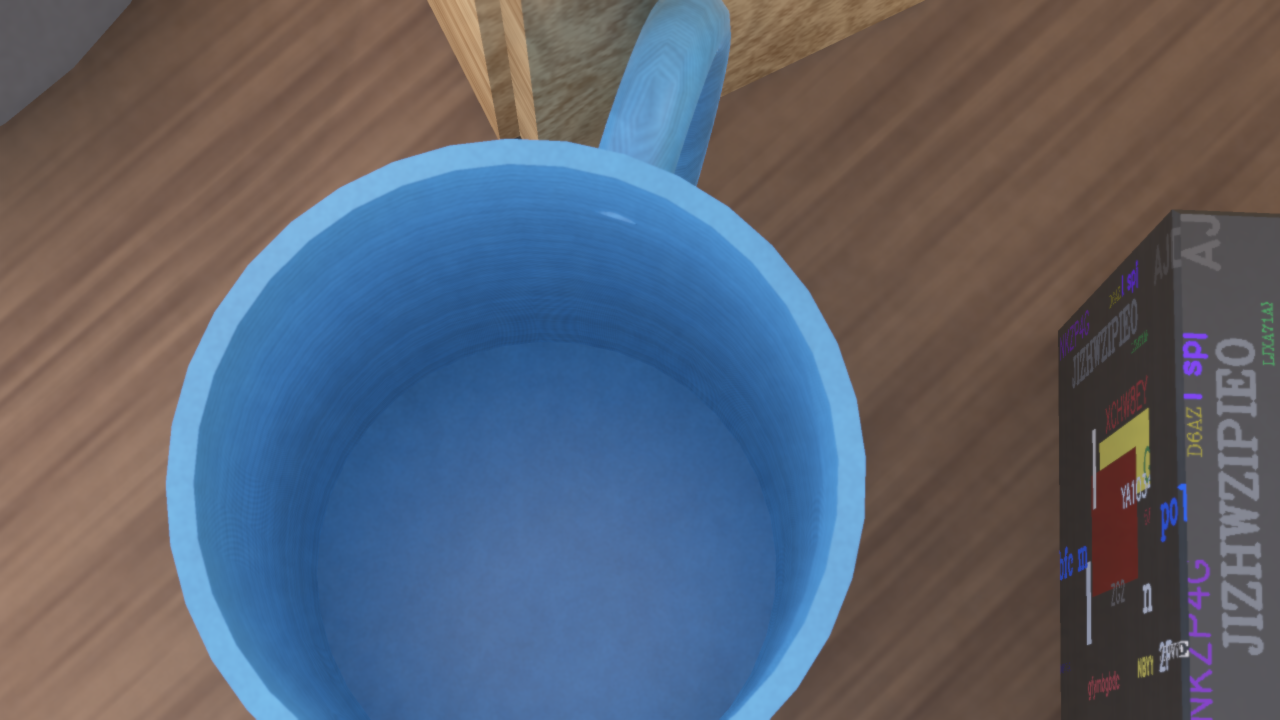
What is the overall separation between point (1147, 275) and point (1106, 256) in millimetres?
59

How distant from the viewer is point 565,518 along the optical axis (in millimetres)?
304

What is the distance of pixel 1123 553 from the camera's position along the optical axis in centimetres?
26.7

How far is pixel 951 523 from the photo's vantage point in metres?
0.308

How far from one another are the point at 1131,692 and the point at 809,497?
0.052 metres

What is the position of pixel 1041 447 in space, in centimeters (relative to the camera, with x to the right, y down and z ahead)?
(6.4, 1.4, 31.1)

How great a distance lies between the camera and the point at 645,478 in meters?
0.305

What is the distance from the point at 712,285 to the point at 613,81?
0.194ft

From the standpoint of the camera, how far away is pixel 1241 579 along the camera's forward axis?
0.238 m

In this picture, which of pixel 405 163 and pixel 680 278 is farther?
pixel 680 278

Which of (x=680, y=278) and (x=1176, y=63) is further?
(x=1176, y=63)

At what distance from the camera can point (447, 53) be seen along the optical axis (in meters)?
0.325

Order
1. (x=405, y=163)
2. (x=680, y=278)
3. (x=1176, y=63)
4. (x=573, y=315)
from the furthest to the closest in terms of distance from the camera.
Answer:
(x=1176, y=63) → (x=573, y=315) → (x=680, y=278) → (x=405, y=163)

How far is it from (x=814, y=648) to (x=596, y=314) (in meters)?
0.089

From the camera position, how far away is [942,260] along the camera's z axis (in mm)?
318

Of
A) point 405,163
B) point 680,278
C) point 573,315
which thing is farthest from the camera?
point 573,315

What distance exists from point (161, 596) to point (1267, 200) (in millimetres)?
188

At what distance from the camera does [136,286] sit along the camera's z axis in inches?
12.42

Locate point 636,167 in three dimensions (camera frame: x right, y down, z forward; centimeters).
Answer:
(0.0, -2.2, 22.3)

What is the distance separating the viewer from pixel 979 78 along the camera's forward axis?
1.064 feet

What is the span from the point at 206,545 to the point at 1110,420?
130mm

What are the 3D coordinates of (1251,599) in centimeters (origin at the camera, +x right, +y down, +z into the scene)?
(7.4, 2.9, 23.8)
